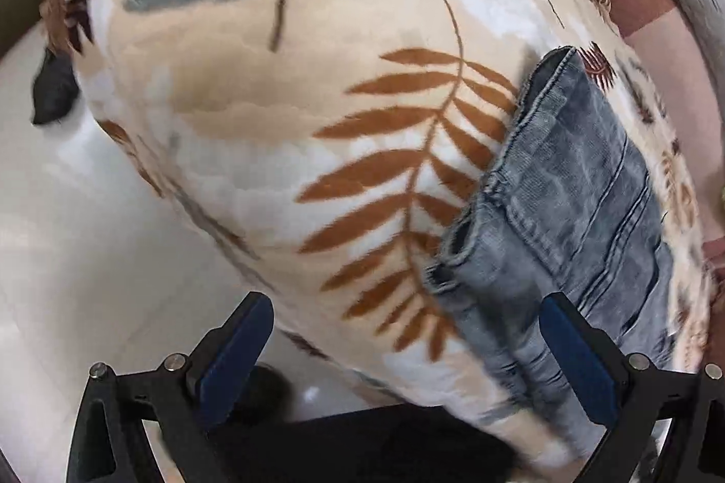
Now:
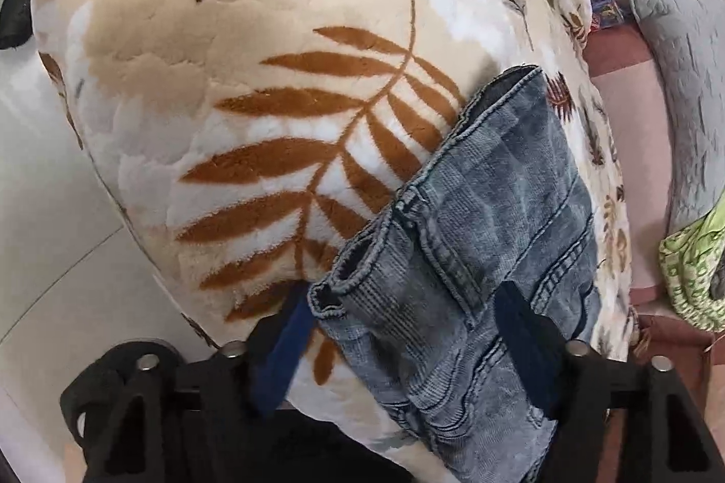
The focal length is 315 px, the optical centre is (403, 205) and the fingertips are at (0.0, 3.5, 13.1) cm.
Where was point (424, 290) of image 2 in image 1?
[519, 255]
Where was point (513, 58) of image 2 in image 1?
[549, 41]
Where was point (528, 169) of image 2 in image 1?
[584, 140]
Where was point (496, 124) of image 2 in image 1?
[549, 107]
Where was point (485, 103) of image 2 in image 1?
[535, 89]
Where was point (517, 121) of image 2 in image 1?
[566, 100]
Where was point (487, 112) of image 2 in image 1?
[539, 97]
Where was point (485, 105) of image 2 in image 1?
[535, 92]
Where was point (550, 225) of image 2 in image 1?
[612, 187]
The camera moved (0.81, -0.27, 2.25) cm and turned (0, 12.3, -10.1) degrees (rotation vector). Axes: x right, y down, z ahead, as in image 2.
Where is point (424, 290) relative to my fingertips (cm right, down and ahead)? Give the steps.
Same point in image 1: (519, 255)
Lens distortion: too large to triangulate
Depth: about 10.7 cm
Right of the camera = (x - centre x) * depth / focal length = (424 - 403) * 10.7 / 315 = 0.7 cm
Down from the camera = (y - centre y) * depth / focal length = (290 - 205) * 10.7 / 315 = 2.9 cm
Offset = (right, down, depth) - fingertips = (0.7, 2.9, 10.7) - (0.0, 3.5, 13.1) = (0.7, -0.6, -2.4) cm
Between the fingers? maybe
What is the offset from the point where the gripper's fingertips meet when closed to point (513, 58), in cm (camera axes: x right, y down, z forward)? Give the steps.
Same point in image 1: (549, 41)
Lens distortion: too large to triangulate
Depth: about 21.8 cm
Right of the camera: about 8.6 cm
Down from the camera: about -11.6 cm
Offset = (right, down, depth) - fingertips = (8.6, -11.6, 21.8) - (0.0, 3.5, 13.1) = (8.6, -15.1, 8.7) cm
Between the fingers? no
